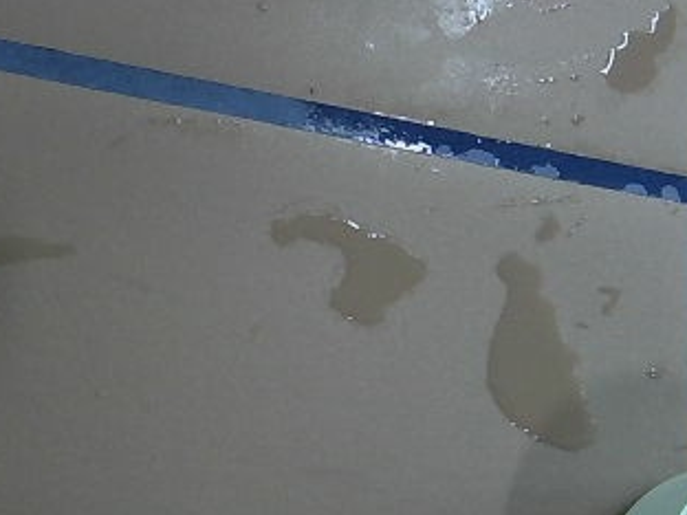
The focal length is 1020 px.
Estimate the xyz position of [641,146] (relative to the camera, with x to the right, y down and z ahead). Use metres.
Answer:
(0.107, -0.040, 0.375)

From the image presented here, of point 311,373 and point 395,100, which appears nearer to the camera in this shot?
point 311,373

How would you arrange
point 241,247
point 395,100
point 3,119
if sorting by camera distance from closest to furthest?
point 3,119
point 241,247
point 395,100

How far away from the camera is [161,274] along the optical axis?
307 mm

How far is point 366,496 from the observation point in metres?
0.322

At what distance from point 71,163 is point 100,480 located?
94mm

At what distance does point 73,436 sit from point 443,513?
0.396 ft

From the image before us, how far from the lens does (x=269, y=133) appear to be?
1.066 feet

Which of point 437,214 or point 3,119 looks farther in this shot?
point 437,214

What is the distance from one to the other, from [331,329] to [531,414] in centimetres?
7.6

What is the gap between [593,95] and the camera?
0.370 meters

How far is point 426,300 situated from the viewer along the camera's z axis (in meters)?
0.338

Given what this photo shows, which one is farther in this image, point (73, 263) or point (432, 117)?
point (432, 117)

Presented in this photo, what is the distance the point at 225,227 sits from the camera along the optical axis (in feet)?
1.037

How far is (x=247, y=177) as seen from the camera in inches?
12.63

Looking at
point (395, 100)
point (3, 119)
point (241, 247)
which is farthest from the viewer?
point (395, 100)

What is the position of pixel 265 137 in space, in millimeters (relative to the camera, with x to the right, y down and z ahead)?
(-25, -38, 324)

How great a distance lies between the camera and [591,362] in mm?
357

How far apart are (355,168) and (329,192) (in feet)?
0.041

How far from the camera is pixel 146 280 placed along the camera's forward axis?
1.002ft

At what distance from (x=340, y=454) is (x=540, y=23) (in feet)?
0.546

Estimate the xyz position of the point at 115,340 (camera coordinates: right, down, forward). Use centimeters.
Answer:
(-6.7, 2.4, 30.0)

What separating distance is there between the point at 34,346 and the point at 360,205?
112 mm
